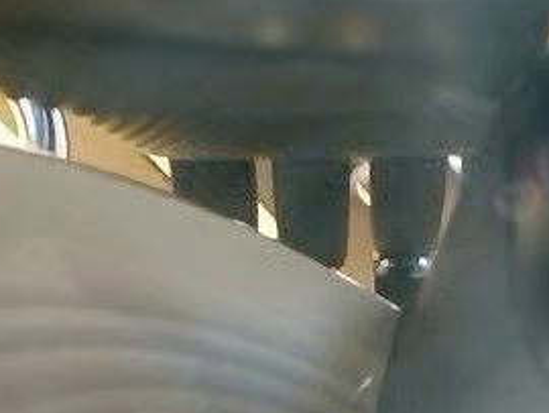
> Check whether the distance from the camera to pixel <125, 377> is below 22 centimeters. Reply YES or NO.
YES
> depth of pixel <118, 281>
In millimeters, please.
Close to 105 millimeters.
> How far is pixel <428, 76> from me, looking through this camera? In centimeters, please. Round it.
About 6 centimeters from the camera.
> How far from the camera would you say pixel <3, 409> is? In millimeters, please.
The camera is 98 millimeters from pixel <3, 409>.
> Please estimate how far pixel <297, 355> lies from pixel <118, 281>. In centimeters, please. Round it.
Close to 3 centimeters.
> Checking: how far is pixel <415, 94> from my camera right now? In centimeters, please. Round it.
Maybe 6 centimeters.
